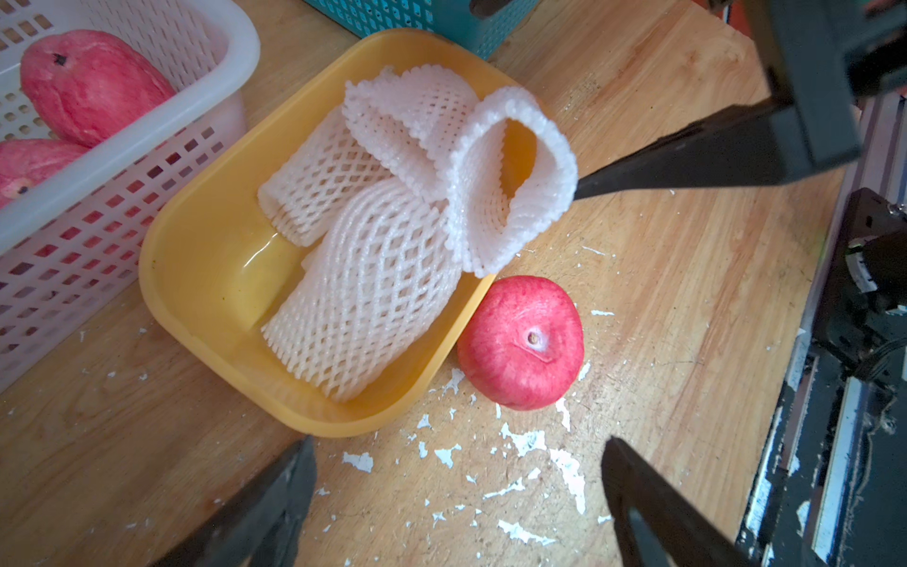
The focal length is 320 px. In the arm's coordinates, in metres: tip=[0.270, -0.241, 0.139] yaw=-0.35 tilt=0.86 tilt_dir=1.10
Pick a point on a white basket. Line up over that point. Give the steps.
White basket: at (92, 243)
Spot straight below the gripper: (434, 430)
Offset right in the picture ≈ -0.179 m
Offset up in the picture ≈ 0.086 m
Picture right, in the arm's axes = (cos(yaw), sin(yaw)) = (cos(-0.35), sin(-0.35)) = (0.939, -0.343)
Picture up, in the arm's axes = (-sin(yaw), cos(yaw)) = (0.343, 0.939)
Move = offset right · picture right + offset up · picture up = -0.179 · (0.939, -0.343) + 0.086 · (0.343, 0.939) = (-0.139, 0.142) m
Target = tip + move = (0.270, -0.241) + (-0.139, 0.142) = (0.131, -0.099) m
Distance to move = √((-0.139)² + 0.142²) = 0.199 m
Lined up before moving (within 0.02 m)? 0.199 ≥ 0.02, so no
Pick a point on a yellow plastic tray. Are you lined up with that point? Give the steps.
Yellow plastic tray: at (218, 266)
Spot straight below the gripper: (434, 430)
Offset right in the picture ≈ -0.142 m
Offset up in the picture ≈ 0.093 m
Picture right, in the arm's axes = (cos(yaw), sin(yaw)) = (cos(-0.35), sin(-0.35)) = (0.939, -0.343)
Picture up, in the arm's axes = (-sin(yaw), cos(yaw)) = (0.343, 0.939)
Move = offset right · picture right + offset up · picture up = -0.142 · (0.939, -0.343) + 0.093 · (0.343, 0.939) = (-0.101, 0.136) m
Target = tip + move = (0.270, -0.241) + (-0.101, 0.136) = (0.169, -0.105) m
Distance to move = √((-0.101)² + 0.136²) = 0.169 m
Lined up (within 0.02 m)? 0.169 ≥ 0.02, so no
